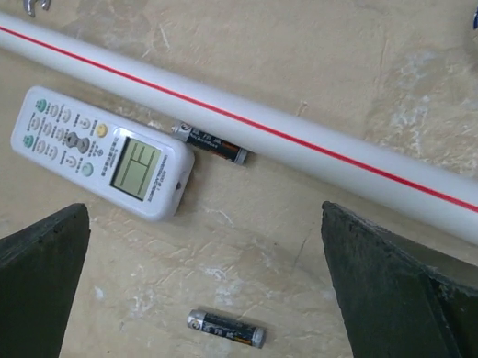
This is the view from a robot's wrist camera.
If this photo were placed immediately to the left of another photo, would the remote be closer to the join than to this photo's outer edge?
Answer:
no
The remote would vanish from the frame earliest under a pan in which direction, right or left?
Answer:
right
